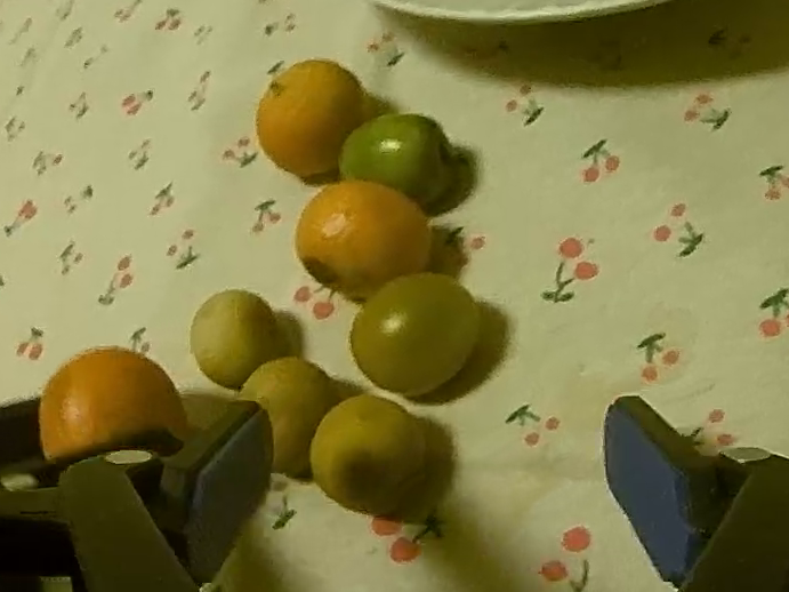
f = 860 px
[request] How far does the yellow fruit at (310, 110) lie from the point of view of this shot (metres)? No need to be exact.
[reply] About 0.25 metres
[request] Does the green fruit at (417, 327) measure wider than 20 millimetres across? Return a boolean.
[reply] True
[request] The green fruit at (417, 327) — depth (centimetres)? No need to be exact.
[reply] About 20 centimetres
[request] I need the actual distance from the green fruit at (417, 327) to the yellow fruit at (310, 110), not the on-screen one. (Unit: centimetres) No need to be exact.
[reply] About 8 centimetres
